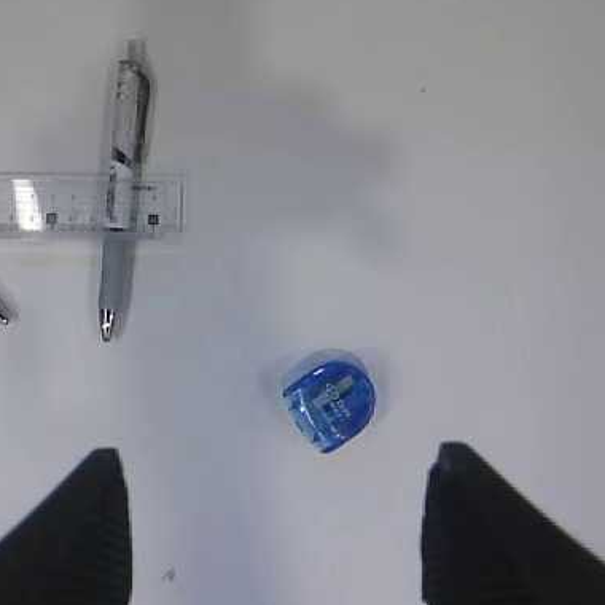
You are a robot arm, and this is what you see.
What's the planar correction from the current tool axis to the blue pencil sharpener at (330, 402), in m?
right by 0.031 / down by 0.118
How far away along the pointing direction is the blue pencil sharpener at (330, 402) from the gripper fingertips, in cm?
21.0
